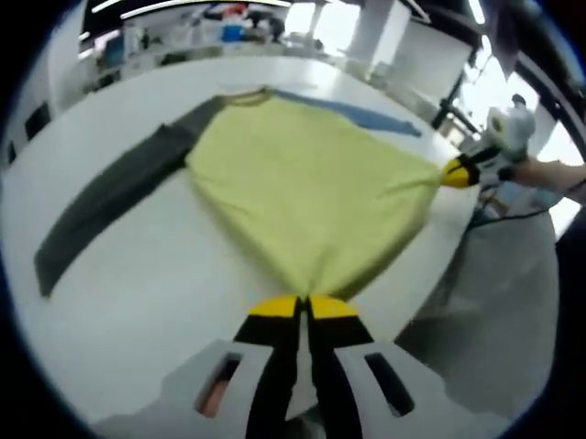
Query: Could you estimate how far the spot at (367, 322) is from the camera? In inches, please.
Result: 5.8 inches
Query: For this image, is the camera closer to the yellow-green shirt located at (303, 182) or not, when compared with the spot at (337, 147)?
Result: yes
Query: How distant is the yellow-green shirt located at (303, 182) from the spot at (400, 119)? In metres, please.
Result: 0.525 metres
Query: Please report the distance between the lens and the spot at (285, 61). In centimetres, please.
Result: 74.1 centimetres
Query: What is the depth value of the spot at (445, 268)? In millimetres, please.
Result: 196 millimetres
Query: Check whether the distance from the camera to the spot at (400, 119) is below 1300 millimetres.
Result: yes
